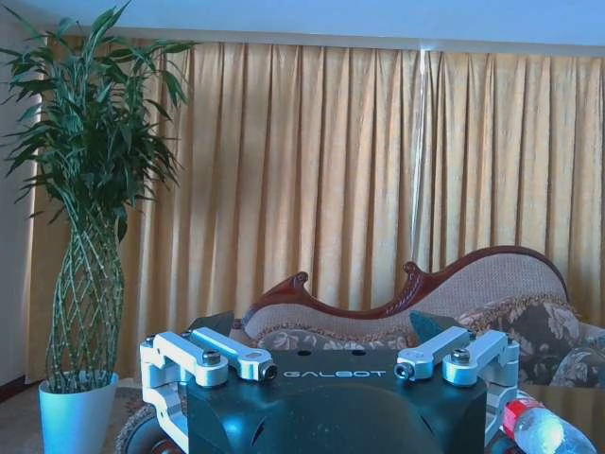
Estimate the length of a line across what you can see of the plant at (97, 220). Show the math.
True size ~ 169.1 cm
Edges: (96, 20), (99, 386)
Size in pixels = sqrt((99 - 96)**2 + (386 - 20)**2) = 366 px
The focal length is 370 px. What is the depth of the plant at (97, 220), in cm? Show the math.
Depth = focal length * true size / size in pixels = 370 * 169.1 / 366 = 170.9 cm
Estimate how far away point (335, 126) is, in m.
2.465
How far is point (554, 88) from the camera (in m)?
2.485
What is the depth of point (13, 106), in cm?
224.8
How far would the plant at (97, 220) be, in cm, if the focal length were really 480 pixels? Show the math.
Depth = focal length * true size / size in pixels = 480 * 169.1 / 366 = 221.8 cm
